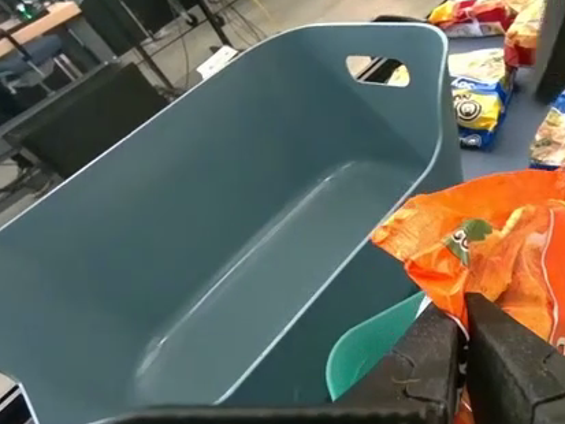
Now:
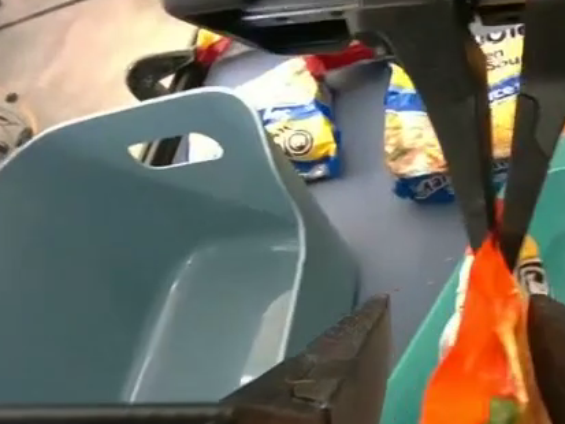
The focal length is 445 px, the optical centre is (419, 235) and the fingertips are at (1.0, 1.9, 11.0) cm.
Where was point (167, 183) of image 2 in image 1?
[359, 97]
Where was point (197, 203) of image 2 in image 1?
[372, 124]
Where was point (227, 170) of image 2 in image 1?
[406, 99]
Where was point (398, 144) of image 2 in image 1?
[548, 136]
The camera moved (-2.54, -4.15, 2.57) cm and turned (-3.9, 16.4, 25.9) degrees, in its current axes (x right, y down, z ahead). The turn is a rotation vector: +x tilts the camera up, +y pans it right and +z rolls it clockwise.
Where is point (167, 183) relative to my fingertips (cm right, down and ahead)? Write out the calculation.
In image 1: (359, 97)
Lens distortion: small
With the camera's turn undone = (359, 97) rotated by (3.9, -16.4, -25.9) degrees = (150, 124)
Parallax in y = 124 − 183 = -59 px
Pixels from centre = 124 − 235 = -111 px
Depth = (focal length × move down − pixels from centre × move ahead) / parallax = (445 × (-4.15) − (-111) × 2.57) / (-59) = (-1846.75 − (-285.27)) / (-59) = -1561.48 / (-59) = 26.5 cm
Right of the camera ≈ -15.2 cm
Down from the camera ≈ -3.1 cm
From the fingertips = (right, down, depth) − fingertips = (-15.2, -3.1, 26.5) − (1.0, 1.9, 11.0) = (-16.2, -5.0, 15.5) cm
Would closing now pinch that exact spot? no
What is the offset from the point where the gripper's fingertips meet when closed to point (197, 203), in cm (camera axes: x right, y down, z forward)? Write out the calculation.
In image 1: (372, 124)
Lens distortion: small
With the camera's turn undone = (372, 124) rotated by (3.9, -16.4, -25.9) degrees = (180, 146)
Parallax in y = 146 − 203 = -57 px
Pixels from centre = 146 − 235 = -89 px
Depth = (focal length × move down − pixels from centre × move ahead) / parallax = (445 × (-4.15) − (-89) × 2.57) / (-57) = (-1846.75 − (-228.73)) / (-57) = -1618.02 / (-57) = 28.4 cm
Right of the camera = (x − centre x) × depth / focal length = (197 − 419) × 28.4 / 445 = -14.2 cm
Down from the camera = (y − centre y) × depth / focal length = (203 − 235) × 28.4 / 445 = -2.0 cm
From the fingertips = (right, down, depth) − fingertips = (-14.2, -2.0, 28.4) − (1.0, 1.9, 11.0) = (-15.2, -3.9, 17.4) cm
Would closing now pinch that exact spot? no
